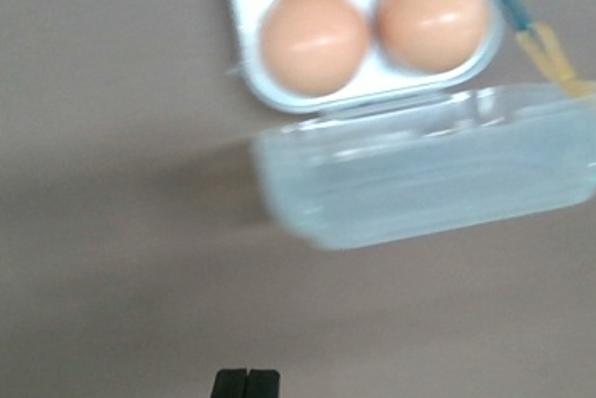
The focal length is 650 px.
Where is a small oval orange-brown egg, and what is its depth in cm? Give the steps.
Pixel: (314, 32)
Opposite edges: (265, 17), (360, 64)
Apparent size = sqrt((360 - 265)^2 + (64 - 17)^2) = 106 px
True size: about 3.9 cm
Depth = focal length * true size / apparent size = 650 * 3.9 / 106 = 23.9 cm
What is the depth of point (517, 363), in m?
0.325
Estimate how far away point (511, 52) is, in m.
0.290
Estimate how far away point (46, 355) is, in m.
0.307
